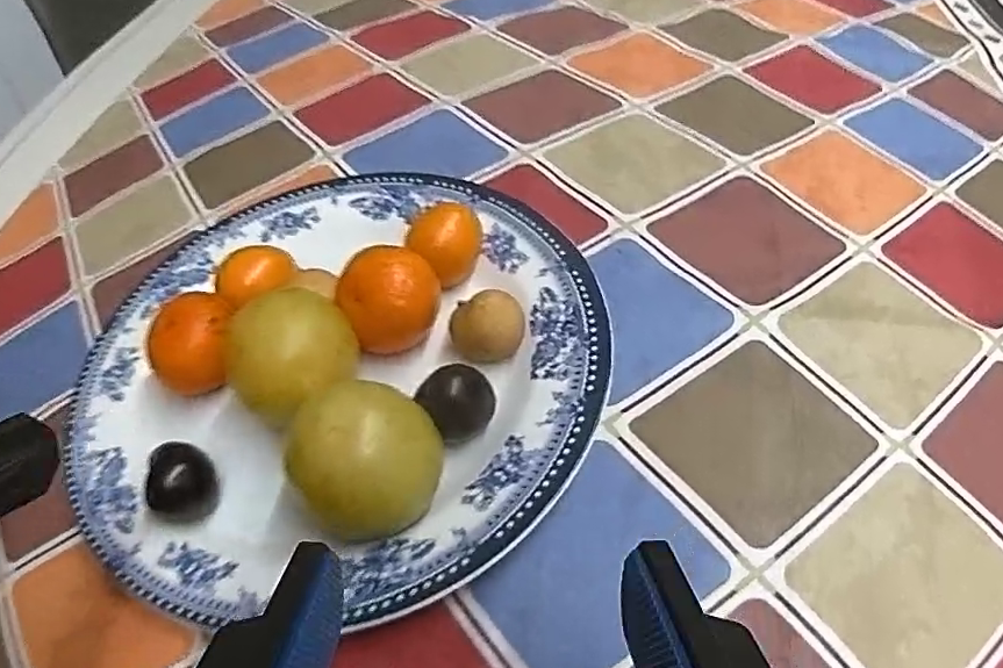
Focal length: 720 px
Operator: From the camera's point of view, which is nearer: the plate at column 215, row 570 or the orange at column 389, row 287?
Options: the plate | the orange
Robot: the plate
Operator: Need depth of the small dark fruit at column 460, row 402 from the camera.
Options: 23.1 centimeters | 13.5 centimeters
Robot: 23.1 centimeters
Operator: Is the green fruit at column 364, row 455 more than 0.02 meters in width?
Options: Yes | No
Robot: Yes
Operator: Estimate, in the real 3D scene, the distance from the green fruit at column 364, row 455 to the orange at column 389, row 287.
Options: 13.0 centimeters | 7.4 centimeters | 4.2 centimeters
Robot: 7.4 centimeters
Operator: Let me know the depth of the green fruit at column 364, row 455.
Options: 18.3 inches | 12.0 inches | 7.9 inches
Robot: 7.9 inches
